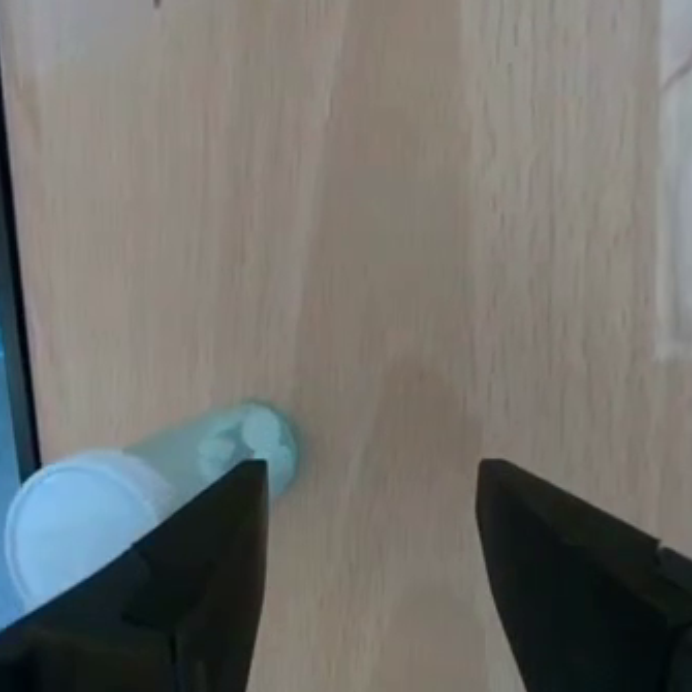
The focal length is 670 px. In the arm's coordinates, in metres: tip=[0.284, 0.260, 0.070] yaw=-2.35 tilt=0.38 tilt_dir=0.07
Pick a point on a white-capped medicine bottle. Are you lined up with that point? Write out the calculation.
White-capped medicine bottle: pixel (145, 502)
Where the gripper would land: (409, 442)
Gap right in the picture: about -0.024 m
Gap up in the picture: about 0.003 m
Picture right, in the arm's axes = (cos(yaw), sin(yaw)) = (cos(-2.35), sin(-2.35)) = (-0.703, -0.711)
Picture up, in the arm's axes = (-sin(yaw), cos(yaw)) = (0.711, -0.703)
Move = gap right * picture right + gap up * picture up = -0.024 * (-0.703, -0.711) + 0.003 * (0.711, -0.703) = (0.019, 0.015) m
Goal = tip + move = (0.284, 0.260) + (0.019, 0.015) = (0.303, 0.275) m
Distance to move = sqrt(0.019^2 + 0.015^2) = 0.024 m
Lined up (within 0.02 m)? 0.024 >= 0.02, so no
